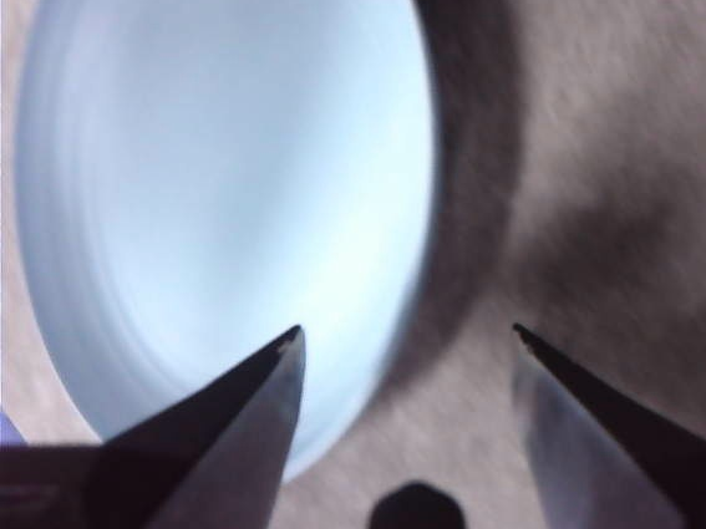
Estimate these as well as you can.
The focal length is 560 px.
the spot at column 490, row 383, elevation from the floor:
0 cm
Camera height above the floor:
14 cm
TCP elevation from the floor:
3 cm
